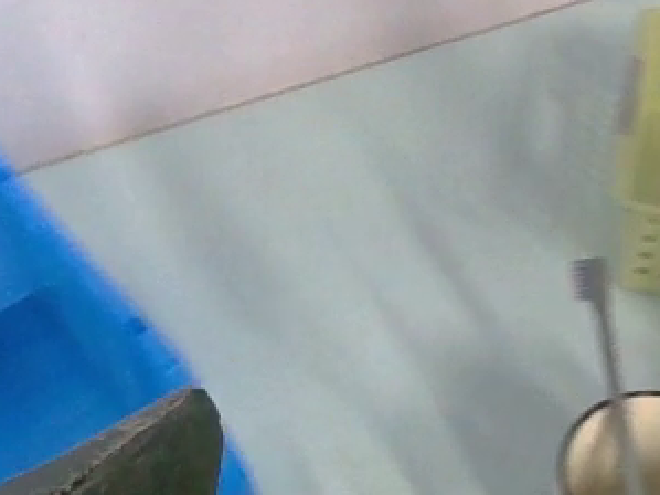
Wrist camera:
range to the grey toothbrush at pixel (614, 392): 41.4 centimetres
pixel (230, 474) depth from viewpoint: 46.5 centimetres
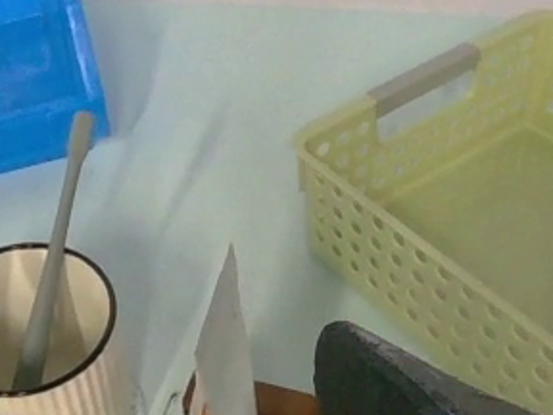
range to pixel (169, 298): 49.0 centimetres
pixel (488, 304) depth from viewpoint: 40.1 centimetres
